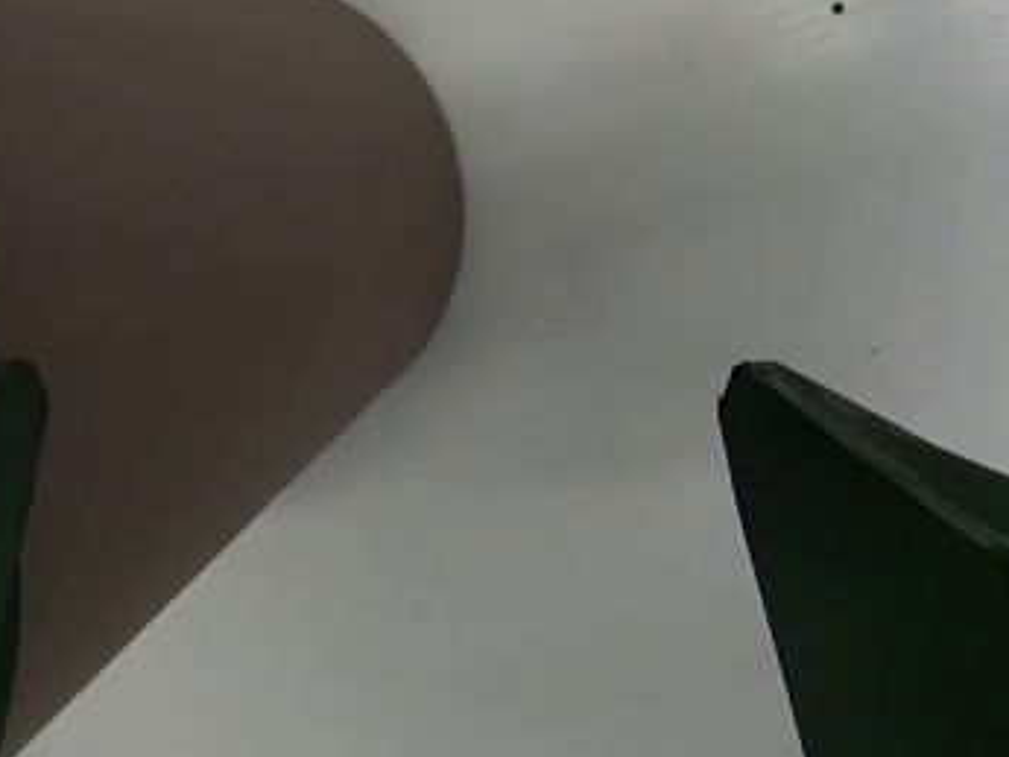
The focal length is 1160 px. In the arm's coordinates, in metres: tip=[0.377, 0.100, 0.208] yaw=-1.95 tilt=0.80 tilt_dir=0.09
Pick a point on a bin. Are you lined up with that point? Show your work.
Bin: pixel (182, 173)
Going straight down, the gripper lands at: (694, 176)
Error right in the image: about -0.069 m
Error up in the image: about 0.017 m
Image right, in the arm's axes = (cos(yaw), sin(yaw)) = (cos(-1.95), sin(-1.95)) = (-0.370, -0.929)
Image up, in the arm's axes = (-sin(yaw), cos(yaw)) = (0.929, -0.370)
Move = error right * image right + error up * image up = -0.069 * (-0.370, -0.929) + 0.017 * (0.929, -0.370) = (0.041, 0.058) m
Target = tip + move = (0.377, 0.100) + (0.041, 0.058) = (0.418, 0.158) m
Length of the move = sqrt(0.041^2 + 0.058^2) = 0.071 m
Lined up (within 0.02 m)? 0.071 >= 0.02, so no
